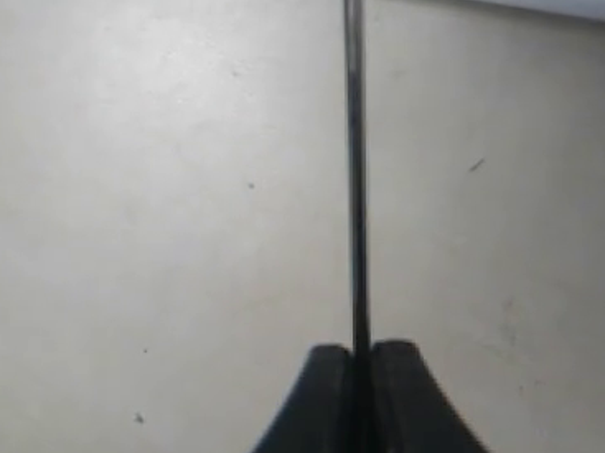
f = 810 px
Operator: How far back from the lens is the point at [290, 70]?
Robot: 263 mm
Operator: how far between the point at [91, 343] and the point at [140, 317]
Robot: 26 mm
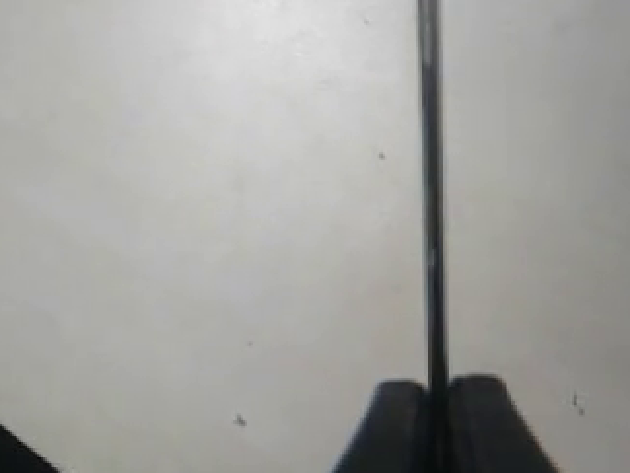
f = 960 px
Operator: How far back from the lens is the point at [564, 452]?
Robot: 228 mm
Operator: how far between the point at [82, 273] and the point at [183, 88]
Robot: 76 mm
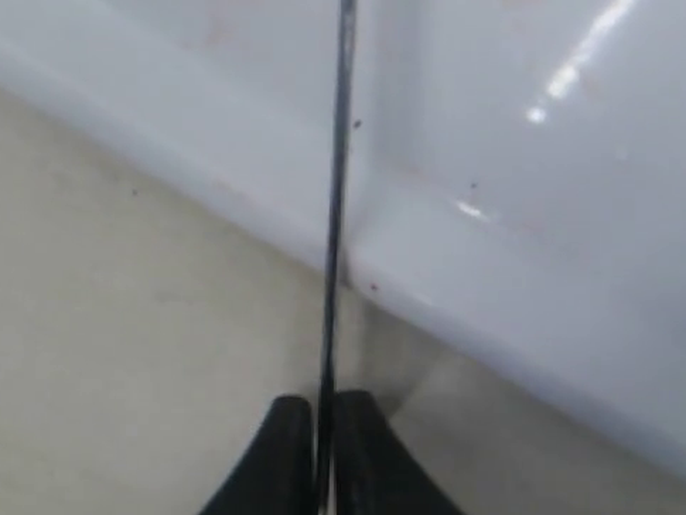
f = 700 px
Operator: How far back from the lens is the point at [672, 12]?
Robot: 98 mm
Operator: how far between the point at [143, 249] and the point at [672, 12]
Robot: 89 mm
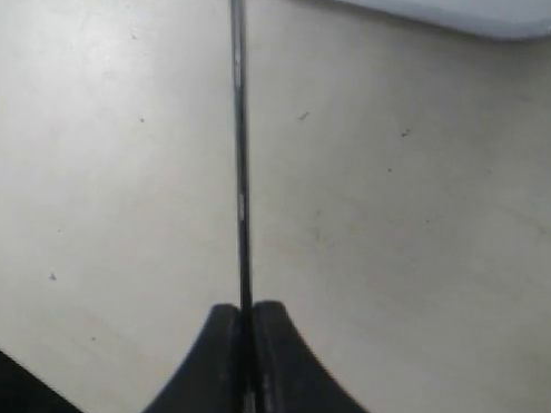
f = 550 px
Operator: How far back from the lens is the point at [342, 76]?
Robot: 214 mm
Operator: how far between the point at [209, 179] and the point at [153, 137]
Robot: 36 mm
